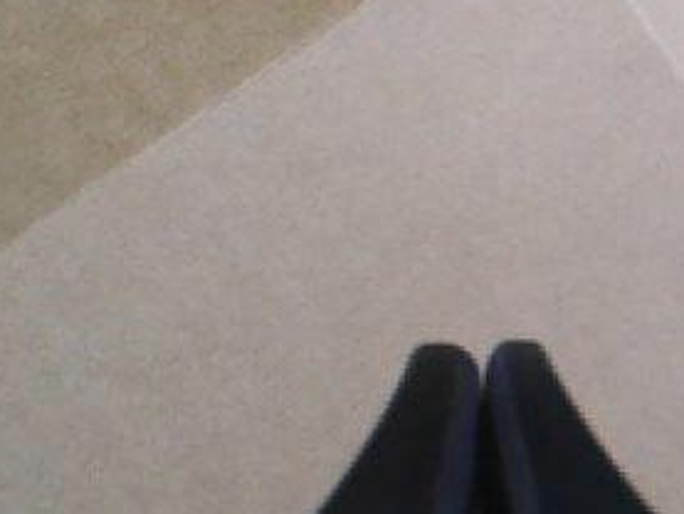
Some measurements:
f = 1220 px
Is the spot at pixel (593, 322) less than 50 centimeters away from where the picture was taken? Reply YES or NO. Answer: YES
How far is the spot at pixel (497, 258) from me, looking through this camera, in cm? Leave out the unit. Answer: 31.3
Tell me the distance between the spot at pixel (497, 258) and the spot at pixel (593, 322). Use cm. Leave out the unit. Answer: 3.0
I need the actual distance from the spot at pixel (638, 129) to the spot at pixel (255, 198), not the on-screen one. Use cm. Leave out the unit. Answer: 10.0
i need the depth for the spot at pixel (383, 500)
Use cm. Leave out the unit. Answer: 9.1
What's the camera's distance to the spot at pixel (319, 270), in cm? Leave out the unit. Answer: 31.6
At what distance from the camera does the spot at pixel (255, 198) appear, in cm? Leave out the unit. Answer: 31.8
From this vantage point, how far off is the spot at pixel (304, 258), in cm? Leave out the unit. Answer: 31.6
